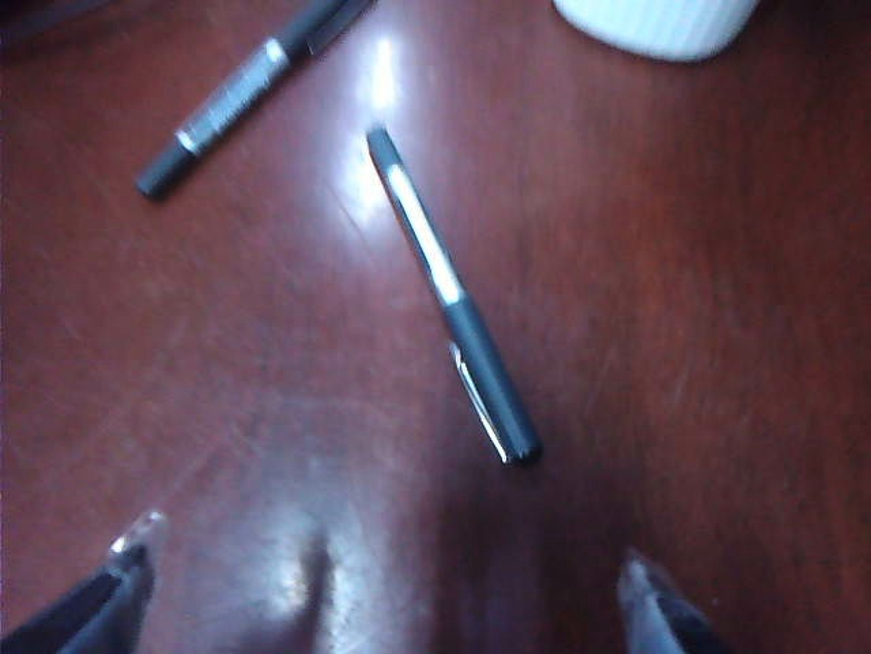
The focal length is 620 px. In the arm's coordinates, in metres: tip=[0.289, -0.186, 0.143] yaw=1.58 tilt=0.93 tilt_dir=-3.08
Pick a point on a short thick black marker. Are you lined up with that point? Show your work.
Short thick black marker: pixel (452, 304)
Spot straight below the gripper: (436, 593)
Offset right in the picture: about 0.003 m
Offset up in the picture: about 0.090 m
Picture right, in the arm's axes = (cos(yaw), sin(yaw)) = (cos(1.58), sin(1.58)) = (-0.009, 1.000)
Picture up, in the arm's axes = (-sin(yaw), cos(yaw)) = (-1.000, -0.009)
Move = offset right * picture right + offset up * picture up = 0.003 * (-0.009, 1.000) + 0.090 * (-1.000, -0.009) = (-0.090, 0.002) m
Target = tip + move = (0.289, -0.186) + (-0.090, 0.002) = (0.199, -0.184) m
Length of the move = sqrt((-0.090)^2 + 0.002^2) = 0.090 m
Lined up (within 0.02 m)? 0.090 >= 0.02, so no
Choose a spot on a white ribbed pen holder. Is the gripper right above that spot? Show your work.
White ribbed pen holder: pixel (660, 21)
Spot straight below the gripper: (436, 593)
Offset right in the picture: about 0.083 m
Offset up in the picture: about 0.205 m
Picture right, in the arm's axes = (cos(yaw), sin(yaw)) = (cos(1.58), sin(1.58)) = (-0.009, 1.000)
Picture up, in the arm's axes = (-sin(yaw), cos(yaw)) = (-1.000, -0.009)
Move = offset right * picture right + offset up * picture up = 0.083 * (-0.009, 1.000) + 0.205 * (-1.000, -0.009) = (-0.206, 0.081) m
Target = tip + move = (0.289, -0.186) + (-0.206, 0.081) = (0.083, -0.105) m
Length of the move = sqrt((-0.206)^2 + 0.081^2) = 0.221 m
Lined up (within 0.02 m)? 0.221 >= 0.02, so no
